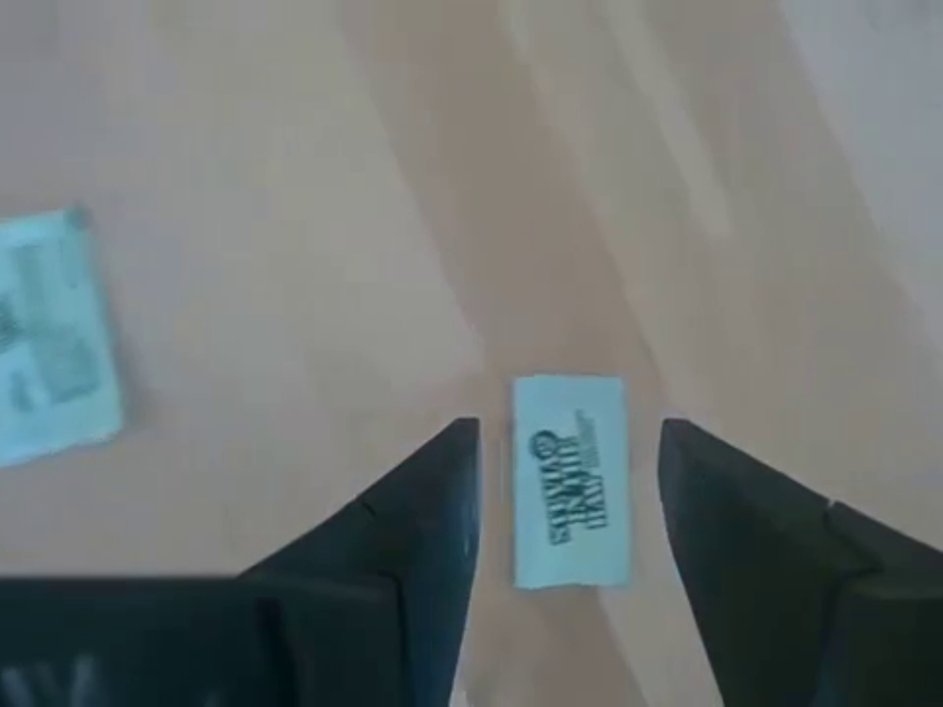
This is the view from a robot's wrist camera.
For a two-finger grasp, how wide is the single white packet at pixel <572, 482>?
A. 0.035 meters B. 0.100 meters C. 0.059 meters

A. 0.035 meters

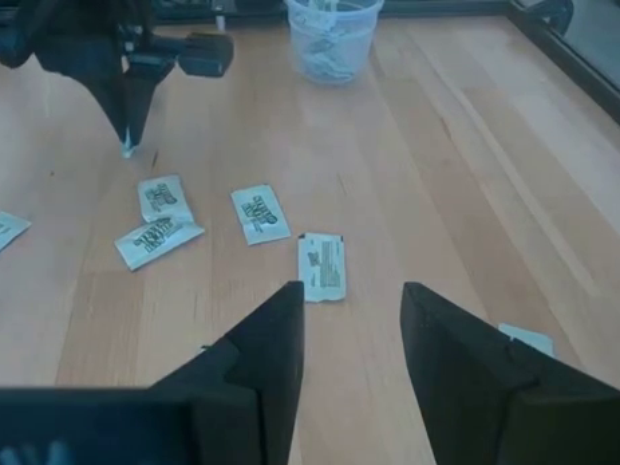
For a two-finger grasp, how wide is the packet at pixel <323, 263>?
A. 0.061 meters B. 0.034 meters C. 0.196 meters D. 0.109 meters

B. 0.034 meters

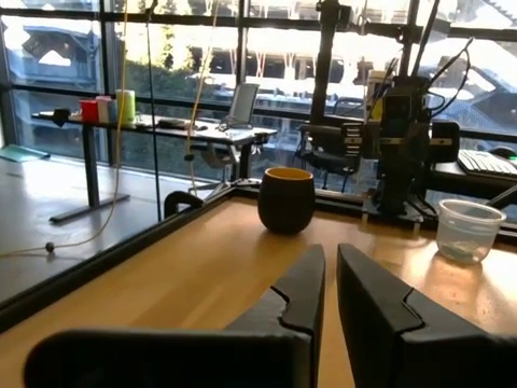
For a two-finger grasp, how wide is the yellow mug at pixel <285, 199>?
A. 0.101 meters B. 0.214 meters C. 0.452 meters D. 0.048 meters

A. 0.101 meters

